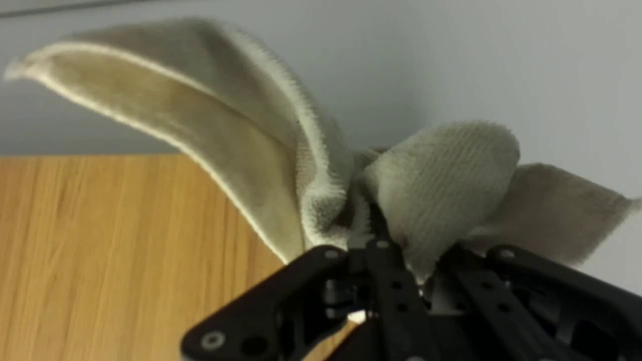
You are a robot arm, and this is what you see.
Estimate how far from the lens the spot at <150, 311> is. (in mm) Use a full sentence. Measured from the camera, the spot at <150, 311> is 217 mm away.
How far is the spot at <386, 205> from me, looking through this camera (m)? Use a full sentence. The distance from the camera to the spot at <386, 205> is 0.147 m.
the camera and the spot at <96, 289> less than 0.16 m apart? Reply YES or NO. NO.
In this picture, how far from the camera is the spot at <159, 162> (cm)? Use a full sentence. The camera is separated from the spot at <159, 162> by 23.2 cm.
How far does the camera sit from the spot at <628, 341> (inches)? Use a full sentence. The spot at <628, 341> has a depth from the camera of 3.5 in.
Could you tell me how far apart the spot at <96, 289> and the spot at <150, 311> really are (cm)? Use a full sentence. The spot at <96, 289> and the spot at <150, 311> are 4.0 cm apart.
